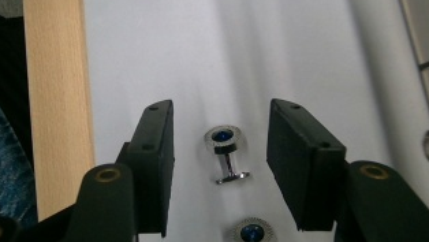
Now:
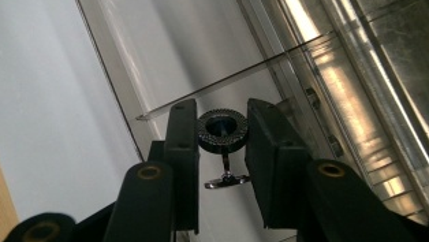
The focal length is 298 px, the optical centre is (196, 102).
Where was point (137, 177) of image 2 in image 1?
on the gripper
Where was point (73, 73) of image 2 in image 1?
[217, 13]
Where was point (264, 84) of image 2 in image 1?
out of view
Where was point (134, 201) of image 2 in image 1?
on the gripper
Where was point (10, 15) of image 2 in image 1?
out of view
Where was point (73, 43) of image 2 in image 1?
out of view
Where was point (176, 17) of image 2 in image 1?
out of view
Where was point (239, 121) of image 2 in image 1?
on the gripper
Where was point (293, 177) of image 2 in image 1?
on the gripper
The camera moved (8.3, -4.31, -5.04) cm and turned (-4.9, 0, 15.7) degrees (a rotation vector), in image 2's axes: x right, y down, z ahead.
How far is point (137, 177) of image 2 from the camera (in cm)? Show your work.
Match in image 1: it moves with the camera, so can't triangulate
Depth ≈ 6.7 cm
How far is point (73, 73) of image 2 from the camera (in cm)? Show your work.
Match in image 1: (217, 13)
Lens distortion: small
With the camera's turn undone = (217, 13) rotated by (4.9, 0, -15.7) degrees = (188, -18)
Parallax in x = 188 - 73 = 115 px
Pixels from centre = 188 - 196 = -8 px
Depth = (focal length × move right - pixels from centre × move ahead) / parallax = (298 × 8.3 - (-8) × (-5.04)) / 115 = (2473.4 - 40.32) / 115 = 2433.08 / 115 = 21.2 cm
